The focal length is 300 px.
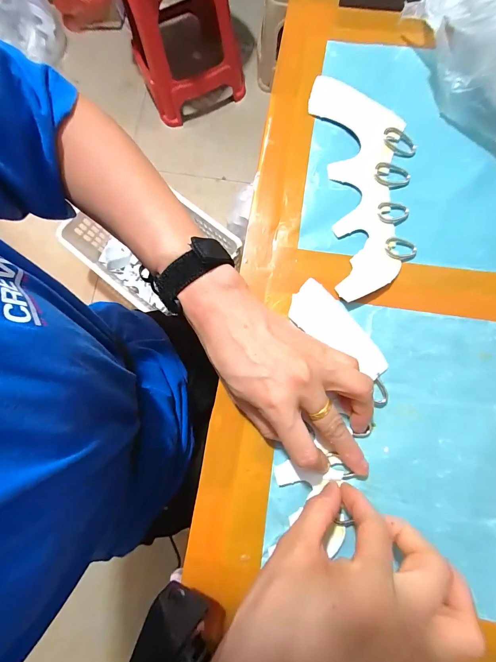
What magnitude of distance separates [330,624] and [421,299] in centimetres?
23.0

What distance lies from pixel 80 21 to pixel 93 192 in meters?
1.608

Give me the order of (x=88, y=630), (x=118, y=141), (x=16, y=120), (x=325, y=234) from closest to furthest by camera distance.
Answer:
(x=16, y=120), (x=118, y=141), (x=325, y=234), (x=88, y=630)

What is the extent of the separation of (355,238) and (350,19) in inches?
9.31

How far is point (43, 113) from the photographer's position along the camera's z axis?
204 mm

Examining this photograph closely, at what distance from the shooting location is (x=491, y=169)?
0.275 m

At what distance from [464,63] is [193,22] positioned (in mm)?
1261

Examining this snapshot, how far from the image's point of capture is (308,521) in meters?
0.197

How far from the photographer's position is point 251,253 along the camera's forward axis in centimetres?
27.4

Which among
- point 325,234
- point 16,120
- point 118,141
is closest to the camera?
point 16,120

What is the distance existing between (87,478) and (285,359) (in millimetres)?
163

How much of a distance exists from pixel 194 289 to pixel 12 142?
0.500ft

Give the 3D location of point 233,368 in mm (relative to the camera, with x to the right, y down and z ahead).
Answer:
(-10, 26, 210)

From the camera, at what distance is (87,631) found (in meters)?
0.875

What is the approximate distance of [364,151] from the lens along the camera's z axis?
276 mm

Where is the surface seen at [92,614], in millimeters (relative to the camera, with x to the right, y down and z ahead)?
(-460, 835, 887)

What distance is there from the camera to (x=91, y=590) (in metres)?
0.904

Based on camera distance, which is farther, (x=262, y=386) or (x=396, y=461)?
(x=396, y=461)

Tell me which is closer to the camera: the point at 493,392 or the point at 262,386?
the point at 262,386

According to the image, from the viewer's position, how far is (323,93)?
0.943 ft

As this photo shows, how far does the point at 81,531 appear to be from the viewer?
21.1 cm

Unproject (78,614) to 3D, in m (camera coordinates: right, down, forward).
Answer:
(-0.504, 0.841, 0.892)

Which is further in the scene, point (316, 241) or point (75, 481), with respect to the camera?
point (316, 241)
